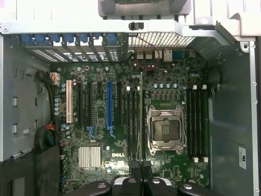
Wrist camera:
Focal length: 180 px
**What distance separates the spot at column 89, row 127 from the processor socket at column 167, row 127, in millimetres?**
160 mm

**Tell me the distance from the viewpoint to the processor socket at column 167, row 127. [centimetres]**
37.9 cm

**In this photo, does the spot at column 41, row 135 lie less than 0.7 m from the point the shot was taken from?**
Yes

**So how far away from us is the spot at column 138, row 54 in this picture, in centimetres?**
36.9 cm

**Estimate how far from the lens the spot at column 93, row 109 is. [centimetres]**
38.0 cm

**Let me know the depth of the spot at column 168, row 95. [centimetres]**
37.8 cm

